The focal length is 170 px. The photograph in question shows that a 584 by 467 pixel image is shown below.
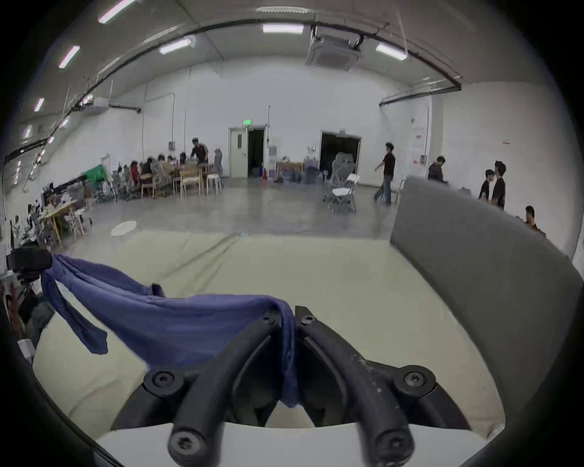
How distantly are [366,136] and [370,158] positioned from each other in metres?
0.884

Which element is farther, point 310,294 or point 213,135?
point 213,135

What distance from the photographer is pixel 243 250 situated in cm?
93.3

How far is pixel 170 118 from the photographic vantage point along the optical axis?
5473 millimetres

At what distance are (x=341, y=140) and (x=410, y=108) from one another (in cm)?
353.0

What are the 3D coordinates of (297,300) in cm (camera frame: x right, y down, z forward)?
(2.0, 25.7, 63.9)

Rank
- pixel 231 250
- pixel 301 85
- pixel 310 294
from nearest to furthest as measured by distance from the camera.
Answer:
1. pixel 310 294
2. pixel 231 250
3. pixel 301 85

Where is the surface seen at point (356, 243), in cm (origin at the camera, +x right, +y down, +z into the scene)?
(42.3, 6.6, 108.6)

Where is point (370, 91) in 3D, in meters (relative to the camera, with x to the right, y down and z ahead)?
(3.033, -5.465, 4.697)

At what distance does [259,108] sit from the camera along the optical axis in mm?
5406

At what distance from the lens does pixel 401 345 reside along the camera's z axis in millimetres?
431

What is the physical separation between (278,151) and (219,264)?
20.672 feet

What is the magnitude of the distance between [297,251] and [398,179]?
720.1cm

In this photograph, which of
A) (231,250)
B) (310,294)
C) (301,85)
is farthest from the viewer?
(301,85)

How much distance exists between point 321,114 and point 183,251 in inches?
260.93

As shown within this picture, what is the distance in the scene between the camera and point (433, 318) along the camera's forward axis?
0.508 metres

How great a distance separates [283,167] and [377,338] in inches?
255.36

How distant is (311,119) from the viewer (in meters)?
5.499

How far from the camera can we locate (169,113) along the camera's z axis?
5343 millimetres

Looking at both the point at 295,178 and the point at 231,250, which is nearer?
the point at 231,250

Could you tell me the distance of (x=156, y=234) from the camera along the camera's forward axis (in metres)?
1.039

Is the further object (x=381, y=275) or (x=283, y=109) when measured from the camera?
(x=283, y=109)

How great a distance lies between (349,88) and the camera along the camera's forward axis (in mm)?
4755
